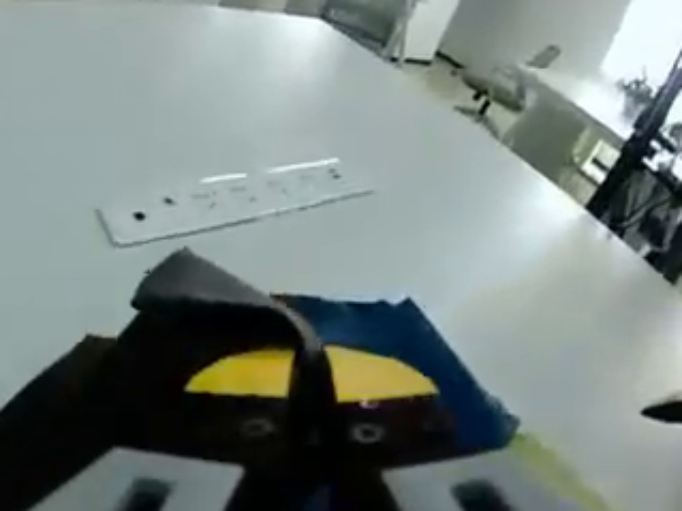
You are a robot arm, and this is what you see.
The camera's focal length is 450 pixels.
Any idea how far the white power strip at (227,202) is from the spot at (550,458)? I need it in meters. It's about 0.355 m.
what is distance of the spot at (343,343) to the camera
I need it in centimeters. Somewhere near 32.4 cm.
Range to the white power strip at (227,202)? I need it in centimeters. Maybe 39.4 cm.
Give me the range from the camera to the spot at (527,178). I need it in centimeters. That's 74.4 cm.
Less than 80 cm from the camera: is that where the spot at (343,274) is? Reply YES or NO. YES.
